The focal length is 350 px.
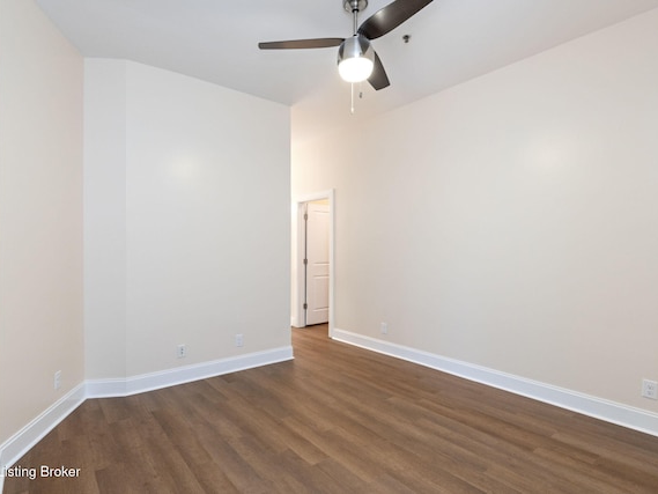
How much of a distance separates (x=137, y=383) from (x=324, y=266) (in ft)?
11.2

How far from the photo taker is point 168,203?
328 centimetres

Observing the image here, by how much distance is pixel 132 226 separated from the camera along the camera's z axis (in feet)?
10.1

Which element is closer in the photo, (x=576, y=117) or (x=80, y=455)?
(x=80, y=455)

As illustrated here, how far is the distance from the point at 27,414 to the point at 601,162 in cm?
448

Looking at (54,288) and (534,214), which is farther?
(534,214)

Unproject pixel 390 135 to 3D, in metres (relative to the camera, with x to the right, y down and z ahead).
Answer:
(0.75, -1.36, 4.31)

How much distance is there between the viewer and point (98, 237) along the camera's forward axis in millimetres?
2979

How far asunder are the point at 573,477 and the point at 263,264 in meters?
3.07

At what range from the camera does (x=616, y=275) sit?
106 inches

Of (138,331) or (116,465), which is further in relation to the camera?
(138,331)

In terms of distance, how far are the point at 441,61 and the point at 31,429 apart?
13.9ft

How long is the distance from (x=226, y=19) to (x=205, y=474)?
120 inches

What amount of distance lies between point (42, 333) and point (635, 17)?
15.8 ft

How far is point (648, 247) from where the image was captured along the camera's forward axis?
2.56m

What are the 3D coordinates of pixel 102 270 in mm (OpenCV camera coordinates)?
(-1978, 202, 2991)

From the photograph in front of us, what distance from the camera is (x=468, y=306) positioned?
3561mm

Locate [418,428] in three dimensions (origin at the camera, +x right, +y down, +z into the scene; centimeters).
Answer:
(65, 132, 256)

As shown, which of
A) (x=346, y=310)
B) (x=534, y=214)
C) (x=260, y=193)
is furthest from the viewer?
(x=346, y=310)

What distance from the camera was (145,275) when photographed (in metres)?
3.15

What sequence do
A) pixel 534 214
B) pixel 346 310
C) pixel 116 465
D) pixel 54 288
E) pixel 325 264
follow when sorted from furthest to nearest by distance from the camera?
pixel 325 264, pixel 346 310, pixel 534 214, pixel 54 288, pixel 116 465

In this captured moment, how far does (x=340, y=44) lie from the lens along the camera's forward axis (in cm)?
221

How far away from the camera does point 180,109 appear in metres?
3.34
